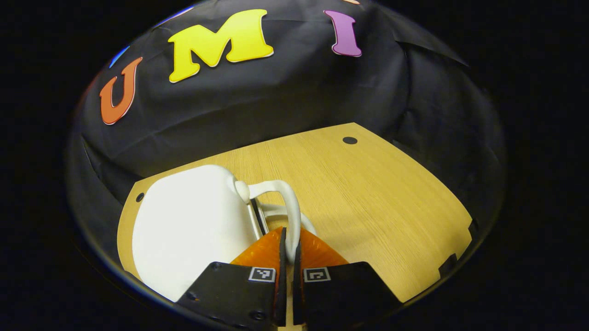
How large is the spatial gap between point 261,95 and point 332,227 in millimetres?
483

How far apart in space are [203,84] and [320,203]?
0.527 m

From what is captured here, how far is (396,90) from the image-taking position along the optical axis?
1.831 ft

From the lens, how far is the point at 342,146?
510mm

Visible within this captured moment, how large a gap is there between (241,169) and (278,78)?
365mm

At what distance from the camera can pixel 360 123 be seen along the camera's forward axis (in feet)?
2.119

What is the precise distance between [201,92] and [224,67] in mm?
117

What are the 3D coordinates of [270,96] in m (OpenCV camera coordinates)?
(-0.079, -0.279, 0.443)

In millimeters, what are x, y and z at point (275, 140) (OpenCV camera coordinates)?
(-71, -125, 565)

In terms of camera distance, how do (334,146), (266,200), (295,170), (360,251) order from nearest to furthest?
(360,251), (266,200), (295,170), (334,146)

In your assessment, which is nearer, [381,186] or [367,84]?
[381,186]

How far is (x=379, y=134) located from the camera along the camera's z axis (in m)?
0.741

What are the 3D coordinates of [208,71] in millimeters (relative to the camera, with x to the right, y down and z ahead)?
(-267, -345, 305)

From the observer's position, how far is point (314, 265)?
0.076m

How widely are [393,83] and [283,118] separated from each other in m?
0.641

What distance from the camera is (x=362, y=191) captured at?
0.349 metres

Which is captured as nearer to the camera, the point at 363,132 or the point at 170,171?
the point at 170,171

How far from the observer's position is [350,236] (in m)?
0.258

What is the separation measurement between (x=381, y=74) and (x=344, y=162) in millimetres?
560

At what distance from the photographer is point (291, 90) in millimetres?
450

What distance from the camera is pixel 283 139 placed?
22.37 inches

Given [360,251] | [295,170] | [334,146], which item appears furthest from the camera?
[334,146]

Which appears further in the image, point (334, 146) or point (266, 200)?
point (334, 146)
